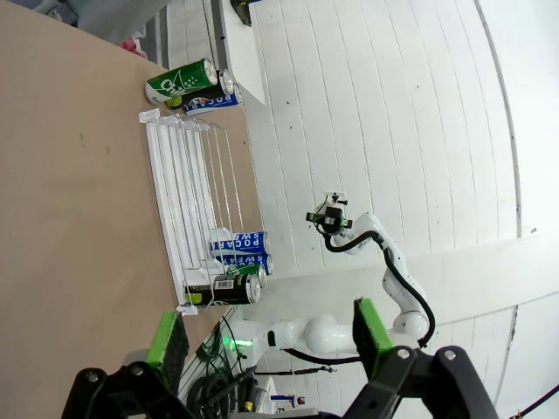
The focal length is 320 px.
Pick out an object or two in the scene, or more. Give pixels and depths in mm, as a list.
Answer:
- rack (180, 191): 616 mm

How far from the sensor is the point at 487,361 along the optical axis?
1985 mm

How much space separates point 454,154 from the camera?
187.0cm

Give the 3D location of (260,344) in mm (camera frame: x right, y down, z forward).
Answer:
(-62, 470, 1070)

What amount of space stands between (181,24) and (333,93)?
51.31 inches

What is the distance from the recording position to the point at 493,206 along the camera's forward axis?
1.859 meters

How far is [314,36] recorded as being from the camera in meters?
1.939

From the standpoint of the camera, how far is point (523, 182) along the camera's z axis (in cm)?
180.1

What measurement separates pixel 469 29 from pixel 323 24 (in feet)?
3.600

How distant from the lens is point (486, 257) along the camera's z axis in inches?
74.00

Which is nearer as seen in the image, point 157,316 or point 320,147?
point 157,316

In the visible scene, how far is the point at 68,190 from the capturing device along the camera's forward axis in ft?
1.095

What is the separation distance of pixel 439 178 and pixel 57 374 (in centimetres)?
214.8

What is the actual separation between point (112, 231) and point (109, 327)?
13.6 centimetres

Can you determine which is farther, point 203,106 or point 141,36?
point 141,36

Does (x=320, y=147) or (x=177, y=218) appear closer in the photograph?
(x=177, y=218)

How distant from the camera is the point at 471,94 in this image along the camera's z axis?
1.801 m

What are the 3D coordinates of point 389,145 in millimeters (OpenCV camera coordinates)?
(729, -442, 1948)
